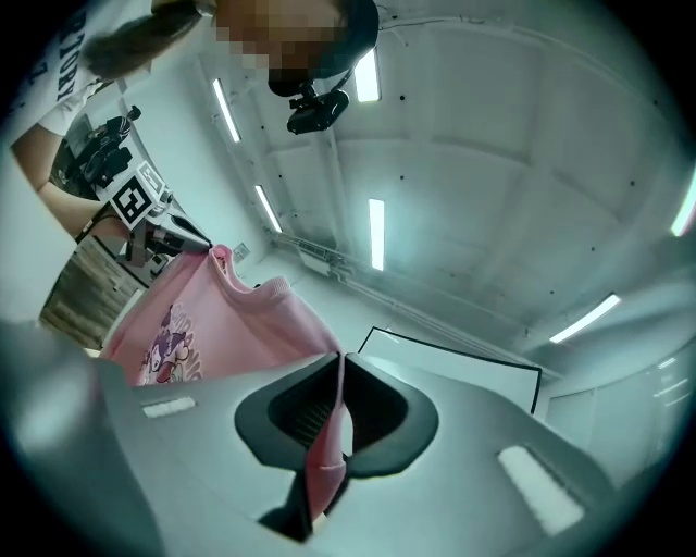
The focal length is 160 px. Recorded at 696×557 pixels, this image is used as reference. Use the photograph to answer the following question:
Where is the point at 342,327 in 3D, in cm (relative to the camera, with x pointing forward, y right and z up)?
(333.6, -5.1, -114.0)

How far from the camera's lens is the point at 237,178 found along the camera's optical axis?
11.722 ft

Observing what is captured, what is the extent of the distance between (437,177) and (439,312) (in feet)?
8.02

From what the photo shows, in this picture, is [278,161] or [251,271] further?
[251,271]

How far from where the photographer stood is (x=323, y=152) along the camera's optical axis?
224.0cm

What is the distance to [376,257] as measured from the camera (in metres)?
2.42

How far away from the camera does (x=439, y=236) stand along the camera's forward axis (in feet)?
8.17

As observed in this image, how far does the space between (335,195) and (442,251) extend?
2.16 metres

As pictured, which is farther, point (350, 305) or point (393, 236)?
point (350, 305)

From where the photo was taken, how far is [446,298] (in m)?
3.12

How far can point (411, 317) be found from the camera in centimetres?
290.4

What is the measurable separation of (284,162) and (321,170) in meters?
1.18

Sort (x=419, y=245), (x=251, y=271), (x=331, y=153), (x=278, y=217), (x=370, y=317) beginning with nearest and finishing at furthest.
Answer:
(x=331, y=153), (x=419, y=245), (x=370, y=317), (x=278, y=217), (x=251, y=271)

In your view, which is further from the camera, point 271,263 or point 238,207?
point 271,263

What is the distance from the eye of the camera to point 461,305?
294.8 cm

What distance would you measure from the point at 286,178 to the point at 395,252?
286.9 cm

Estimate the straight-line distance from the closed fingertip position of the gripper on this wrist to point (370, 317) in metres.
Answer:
3.48

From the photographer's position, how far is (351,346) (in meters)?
3.05

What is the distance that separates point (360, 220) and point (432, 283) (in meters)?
2.06

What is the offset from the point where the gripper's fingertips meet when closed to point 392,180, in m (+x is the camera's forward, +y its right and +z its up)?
(2.159, 0.733, 1.480)

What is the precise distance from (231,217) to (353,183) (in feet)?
11.41

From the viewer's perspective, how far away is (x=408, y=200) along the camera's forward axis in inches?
93.27

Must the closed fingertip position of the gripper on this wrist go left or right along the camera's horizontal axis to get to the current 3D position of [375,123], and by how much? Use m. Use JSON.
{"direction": "right", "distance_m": 0.428}

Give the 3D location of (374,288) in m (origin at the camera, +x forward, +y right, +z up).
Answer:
(3.335, 0.620, -0.316)

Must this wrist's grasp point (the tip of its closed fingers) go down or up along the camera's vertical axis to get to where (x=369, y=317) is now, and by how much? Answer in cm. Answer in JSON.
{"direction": "down", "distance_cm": 88.1}

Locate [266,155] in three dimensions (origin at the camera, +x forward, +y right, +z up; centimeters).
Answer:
(288.2, -165.5, 253.4)

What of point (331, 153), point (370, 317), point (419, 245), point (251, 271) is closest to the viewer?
point (331, 153)
